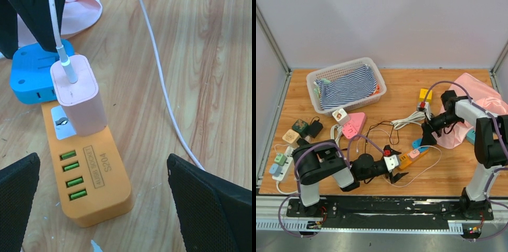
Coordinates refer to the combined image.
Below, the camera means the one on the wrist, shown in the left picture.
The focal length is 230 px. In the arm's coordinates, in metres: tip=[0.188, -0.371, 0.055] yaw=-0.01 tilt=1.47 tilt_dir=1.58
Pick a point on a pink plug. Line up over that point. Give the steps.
Pink plug: at (79, 96)
Where the gripper would land: (106, 164)
Error right in the image ≈ -0.010 m
Error up in the image ≈ 0.027 m
Image right, in the arm's axes = (cos(yaw), sin(yaw)) = (cos(-0.01), sin(-0.01)) = (1.000, -0.010)
Image up, in the arm's axes = (-sin(yaw), cos(yaw)) = (0.010, 1.000)
Move = error right · image right + error up · image up = -0.010 · (1.000, -0.010) + 0.027 · (0.010, 1.000) = (-0.010, 0.027) m
New position = tip + move = (0.188, -0.371) + (-0.010, 0.027) = (0.178, -0.344) m
Length of the move = √((-0.010)² + 0.027²) = 0.029 m
Lined up to begin with (within 0.02 m)? 0.029 ≥ 0.02, so no
